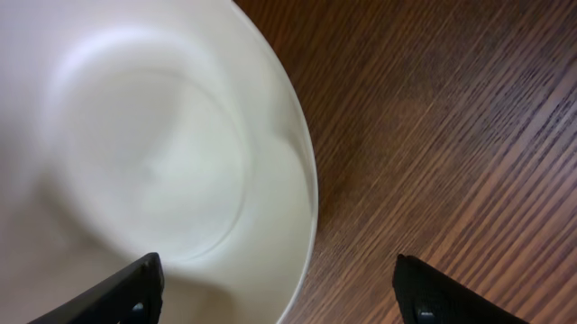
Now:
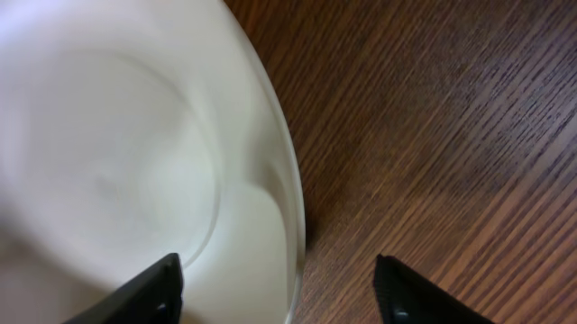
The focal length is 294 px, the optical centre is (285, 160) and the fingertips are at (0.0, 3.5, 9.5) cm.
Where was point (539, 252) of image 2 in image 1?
[509, 235]
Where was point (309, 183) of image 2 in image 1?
[320, 175]
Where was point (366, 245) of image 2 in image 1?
[366, 228]
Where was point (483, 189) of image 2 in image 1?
[462, 181]
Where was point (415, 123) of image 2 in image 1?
[405, 128]
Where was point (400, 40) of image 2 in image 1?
[392, 63]
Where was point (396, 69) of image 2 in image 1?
[389, 85]
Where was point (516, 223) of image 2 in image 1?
[489, 210]
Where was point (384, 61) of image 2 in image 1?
[380, 78]
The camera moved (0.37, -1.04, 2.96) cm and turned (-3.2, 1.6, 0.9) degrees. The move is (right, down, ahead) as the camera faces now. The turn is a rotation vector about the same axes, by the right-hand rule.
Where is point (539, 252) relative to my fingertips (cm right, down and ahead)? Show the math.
Match in image 1: (509, 235)
Lens distortion: small
Corrected for the turn = (509, 235) rotated by (3.2, -1.6, -0.9) degrees = (495, 213)
Parallax in x = 495 - 539 = -44 px
Pixels from centre = 495 - 285 = 210 px
Depth = (focal length × move right - pixels from centre × move ahead) / parallax = (294 × 0.37 - 210 × 2.96) / (-44) = (108.78 - 621.6) / (-44) = -512.82 / (-44) = 11.7 cm
Right of the camera = (x - centre x) × depth / focal length = (539 - 285) × 11.7 / 294 = 10.1 cm
Down from the camera = (y - centre y) × depth / focal length = (252 - 160) × 11.7 / 294 = 3.7 cm
Offset = (right, down, depth) - fingertips = (10.1, 3.7, 11.7) - (0.0, 3.5, 9.5) = (10.1, 0.2, 2.2) cm
Between the fingers? no
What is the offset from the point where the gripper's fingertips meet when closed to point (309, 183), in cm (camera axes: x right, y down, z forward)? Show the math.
Match in image 1: (320, 175)
Lens distortion: small
Corrected for the turn = (320, 175) rotated by (3.2, -1.6, -0.9) degrees = (312, 158)
Parallax in y = 158 - 183 = -25 px
Pixels from centre = 158 - 160 = -2 px
Depth = (focal length × move down - pixels from centre × move ahead) / parallax = (294 × (-1.04) - (-2) × 2.96) / (-25) = (-305.76 - (-5.92)) / (-25) = -299.84 / (-25) = 12.0 cm
Right of the camera = (x - centre x) × depth / focal length = (309 - 285) × 12.0 / 294 = 1.0 cm
Down from the camera = (y - centre y) × depth / focal length = (183 - 160) × 12.0 / 294 = 0.9 cm
Offset = (right, down, depth) - fingertips = (1.0, 0.9, 12.0) - (0.0, 3.5, 9.5) = (1.0, -2.6, 2.5) cm
Between the fingers? no
